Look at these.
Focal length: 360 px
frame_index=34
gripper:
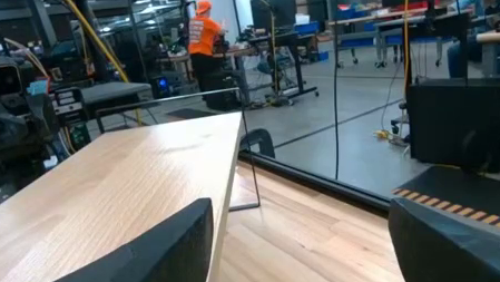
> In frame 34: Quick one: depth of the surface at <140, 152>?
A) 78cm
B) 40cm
B)
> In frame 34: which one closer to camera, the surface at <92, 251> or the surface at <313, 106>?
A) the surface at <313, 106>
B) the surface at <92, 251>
B)
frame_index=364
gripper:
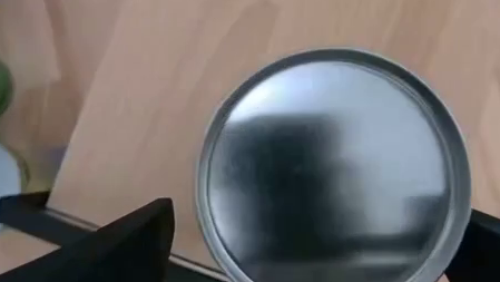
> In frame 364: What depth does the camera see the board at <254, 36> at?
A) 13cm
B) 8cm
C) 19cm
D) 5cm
C)
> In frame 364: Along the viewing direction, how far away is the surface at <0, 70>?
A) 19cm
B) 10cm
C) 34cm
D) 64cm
C)
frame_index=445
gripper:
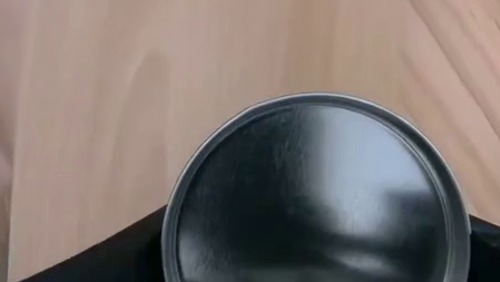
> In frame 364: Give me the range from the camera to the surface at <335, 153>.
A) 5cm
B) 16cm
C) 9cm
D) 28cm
C)
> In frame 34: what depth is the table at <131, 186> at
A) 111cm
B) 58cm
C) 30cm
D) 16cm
C)
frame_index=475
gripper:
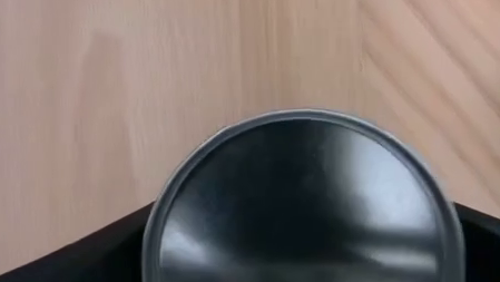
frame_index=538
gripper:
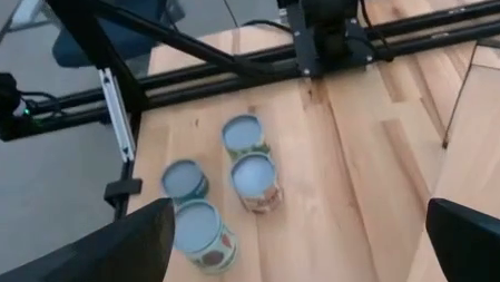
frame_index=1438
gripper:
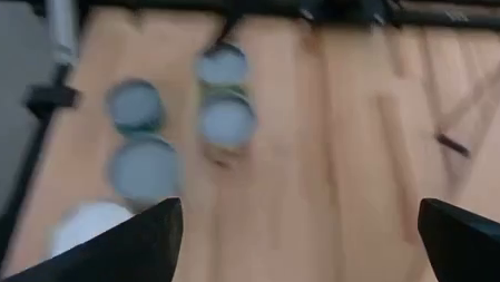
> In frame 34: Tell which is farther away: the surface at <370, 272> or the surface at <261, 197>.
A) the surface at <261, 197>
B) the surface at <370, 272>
A)
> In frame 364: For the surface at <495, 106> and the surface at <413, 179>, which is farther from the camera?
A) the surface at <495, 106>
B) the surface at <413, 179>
A)
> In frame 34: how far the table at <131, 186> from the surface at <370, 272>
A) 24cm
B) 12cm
A)
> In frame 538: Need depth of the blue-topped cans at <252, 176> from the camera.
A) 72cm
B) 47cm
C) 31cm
B)
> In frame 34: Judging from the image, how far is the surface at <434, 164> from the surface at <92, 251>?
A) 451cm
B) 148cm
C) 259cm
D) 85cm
C)
